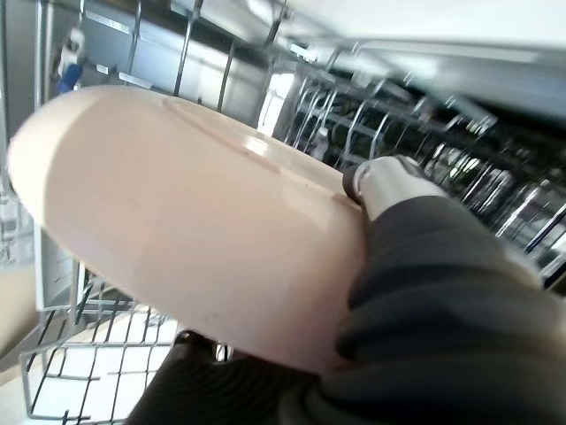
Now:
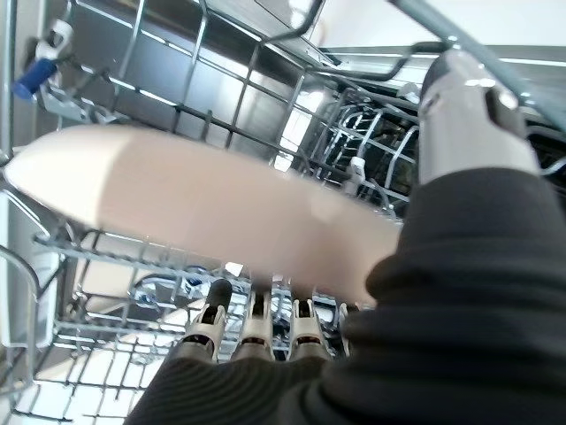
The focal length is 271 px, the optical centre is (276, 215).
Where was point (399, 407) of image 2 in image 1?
on the gripper
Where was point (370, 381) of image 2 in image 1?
on the gripper
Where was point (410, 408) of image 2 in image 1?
on the gripper
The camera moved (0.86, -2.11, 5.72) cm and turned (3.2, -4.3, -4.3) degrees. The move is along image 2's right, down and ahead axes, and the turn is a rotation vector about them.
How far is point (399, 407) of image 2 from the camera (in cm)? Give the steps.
In image 1: it moves with the camera, so can't triangulate
Depth ≈ 4.4 cm
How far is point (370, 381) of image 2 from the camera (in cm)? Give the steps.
In image 1: it moves with the camera, so can't triangulate
Depth ≈ 4.9 cm
